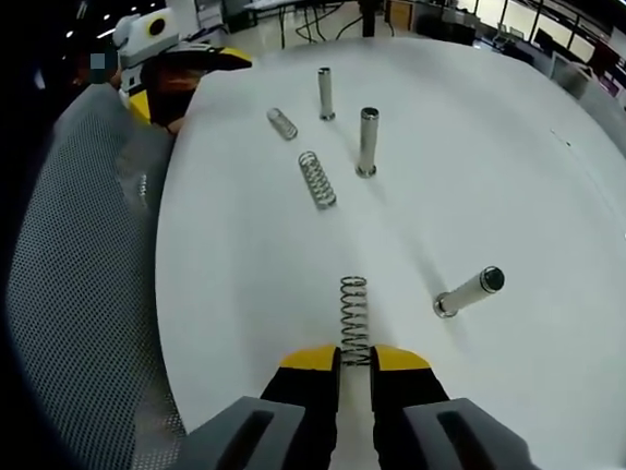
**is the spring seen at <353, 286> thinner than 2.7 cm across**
yes

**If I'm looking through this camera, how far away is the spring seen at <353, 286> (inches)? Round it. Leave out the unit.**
5

